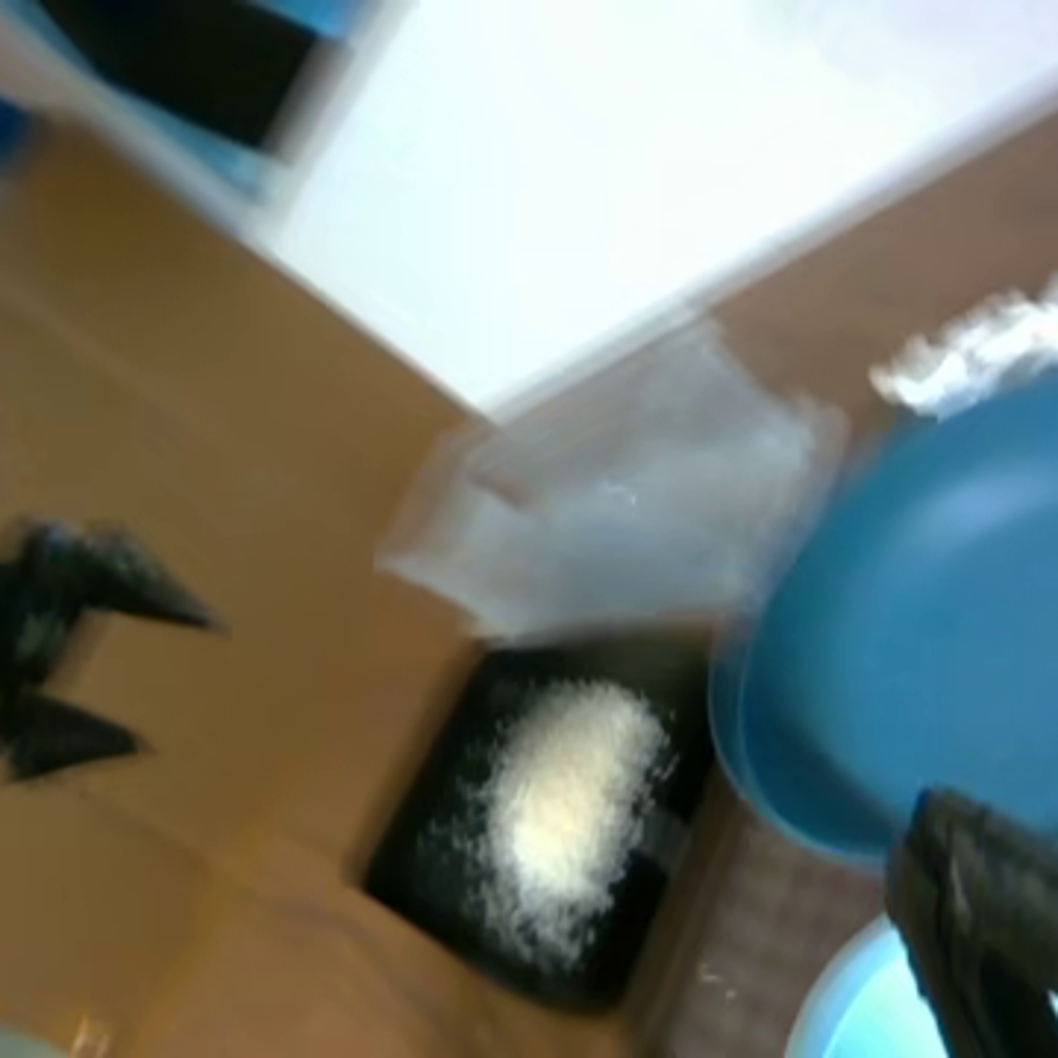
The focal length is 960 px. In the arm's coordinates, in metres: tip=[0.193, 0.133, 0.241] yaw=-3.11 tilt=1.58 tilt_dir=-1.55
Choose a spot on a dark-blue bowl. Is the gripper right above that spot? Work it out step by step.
Dark-blue bowl: pixel (1038, 618)
Going straight down, the gripper lands: right of the image
Error right in the image ≈ 0.052 m (measured in the arm's xy plane; from this camera angle, the point appears left of the landing spot)
Error up in the image ≈ 0.227 m
Image right, in the arm's axes = (cos(yaw), sin(yaw)) = (cos(-3.11), sin(-3.11)) = (-1.000, -0.032)
Image up, in the arm's axes = (-sin(yaw), cos(yaw)) = (0.032, -1.000)
Move = error right × image right + error up × image up = 0.052 × (-1.000, -0.032) + 0.227 × (0.032, -1.000) = (-0.045, -0.229) m
New position = tip + move = (0.193, 0.133) + (-0.045, -0.229) = (0.148, -0.096) m
Length of the move = √((-0.045)² + (-0.229)²) = 0.233 m
Lined up (within 0.02 m)? 0.233 ≥ 0.02, so no
